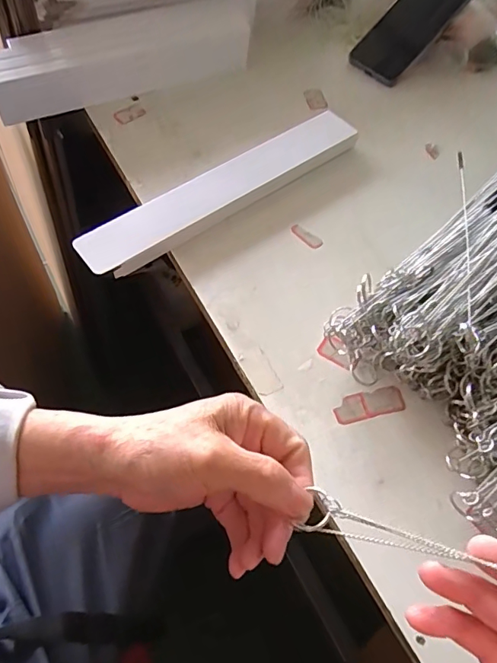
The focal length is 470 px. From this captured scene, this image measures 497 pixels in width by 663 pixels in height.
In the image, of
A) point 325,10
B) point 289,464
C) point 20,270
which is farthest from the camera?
point 20,270

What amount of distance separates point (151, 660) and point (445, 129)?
78.2cm

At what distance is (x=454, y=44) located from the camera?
61.6 cm

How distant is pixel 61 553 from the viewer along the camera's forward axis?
420 millimetres

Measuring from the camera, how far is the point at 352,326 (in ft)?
1.307

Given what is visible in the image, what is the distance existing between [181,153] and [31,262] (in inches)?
30.92

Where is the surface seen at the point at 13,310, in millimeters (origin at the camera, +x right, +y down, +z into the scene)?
(-631, -54, 1211)

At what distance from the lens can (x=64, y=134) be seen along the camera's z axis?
2.906 ft

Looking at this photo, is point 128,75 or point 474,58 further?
point 474,58

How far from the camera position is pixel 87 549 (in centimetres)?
43.6

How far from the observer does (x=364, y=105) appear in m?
0.599

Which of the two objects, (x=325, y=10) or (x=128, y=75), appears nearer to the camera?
(x=128, y=75)

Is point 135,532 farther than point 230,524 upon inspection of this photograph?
Yes

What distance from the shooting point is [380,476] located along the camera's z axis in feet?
1.222

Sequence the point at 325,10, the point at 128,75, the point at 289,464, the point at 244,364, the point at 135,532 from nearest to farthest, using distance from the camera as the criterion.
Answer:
the point at 289,464, the point at 244,364, the point at 135,532, the point at 128,75, the point at 325,10

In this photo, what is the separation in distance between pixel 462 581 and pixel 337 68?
600 mm

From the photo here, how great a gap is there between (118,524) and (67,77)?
1.590ft

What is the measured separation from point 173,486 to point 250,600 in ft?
1.697

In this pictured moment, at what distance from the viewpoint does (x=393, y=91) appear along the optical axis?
0.616 m

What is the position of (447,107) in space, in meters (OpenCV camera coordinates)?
(0.236, -0.265, 0.606)

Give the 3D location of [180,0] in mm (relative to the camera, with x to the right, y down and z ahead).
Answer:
(-84, -392, 586)

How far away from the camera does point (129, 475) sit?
9.97 inches

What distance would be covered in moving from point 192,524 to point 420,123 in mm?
607
